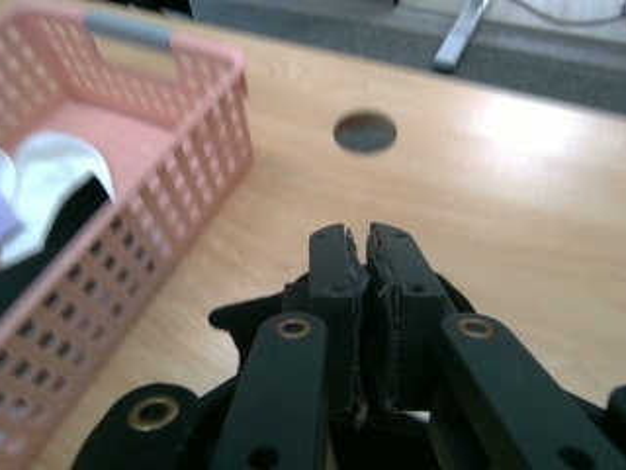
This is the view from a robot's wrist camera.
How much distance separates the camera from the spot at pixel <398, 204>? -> The spot at pixel <398, 204> sits about 29.2cm away.
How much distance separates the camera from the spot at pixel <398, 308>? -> The spot at pixel <398, 308> sits about 7.7cm away.
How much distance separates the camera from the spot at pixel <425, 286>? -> The spot at pixel <425, 286> sits about 7.9cm away.
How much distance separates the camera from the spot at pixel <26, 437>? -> The spot at pixel <26, 437> sits about 21.2cm away.
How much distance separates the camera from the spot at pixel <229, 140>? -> The spot at pixel <229, 140> sits about 27.5cm away.
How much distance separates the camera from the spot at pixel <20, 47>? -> The spot at pixel <20, 47> sits about 33.0cm away.
